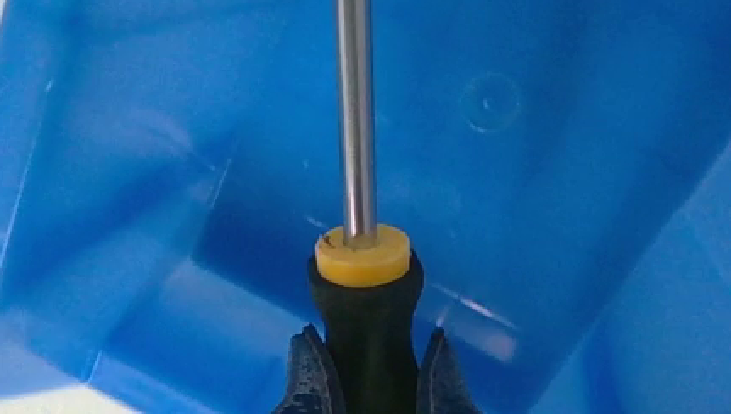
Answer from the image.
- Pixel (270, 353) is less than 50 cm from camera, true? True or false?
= true
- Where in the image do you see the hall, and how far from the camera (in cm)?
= not visible
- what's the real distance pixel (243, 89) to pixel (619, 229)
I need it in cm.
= 11.8
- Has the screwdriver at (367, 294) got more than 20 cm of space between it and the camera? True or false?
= false
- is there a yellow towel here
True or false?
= false
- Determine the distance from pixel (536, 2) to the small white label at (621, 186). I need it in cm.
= no small white label in this image
